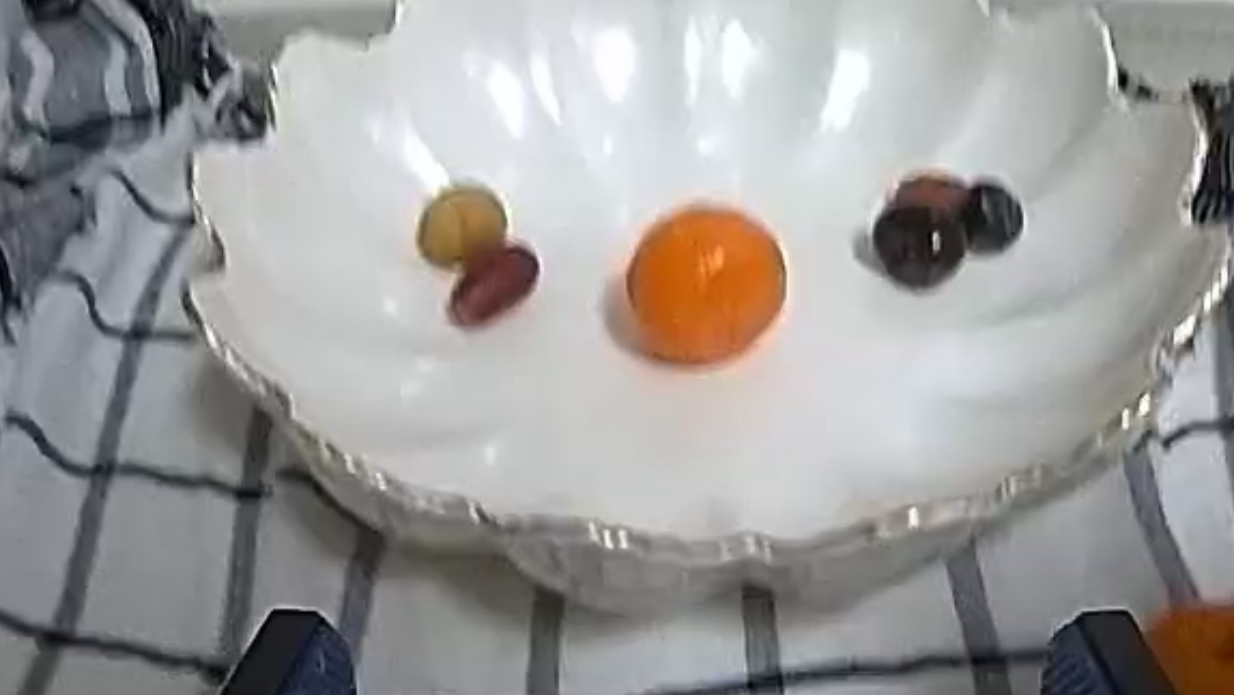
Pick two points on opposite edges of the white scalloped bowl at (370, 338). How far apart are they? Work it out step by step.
True size ≈ 27.1 cm
Edge pixels: (206, 232), (1225, 251)
Size in the image = √((1225 − 206)² + (251 − 232)²) = 1019 px
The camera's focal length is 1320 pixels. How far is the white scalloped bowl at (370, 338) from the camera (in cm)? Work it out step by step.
Depth = focal length × true size / size in the image = 1320 × 27.1 / 1019 = 35.1 cm
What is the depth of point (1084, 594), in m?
0.32
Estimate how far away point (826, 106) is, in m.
0.46
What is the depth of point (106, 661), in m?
0.31
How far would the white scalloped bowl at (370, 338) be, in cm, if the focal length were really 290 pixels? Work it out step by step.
Depth = focal length × true size / size in the image = 290 × 27.1 / 1019 = 7.7 cm
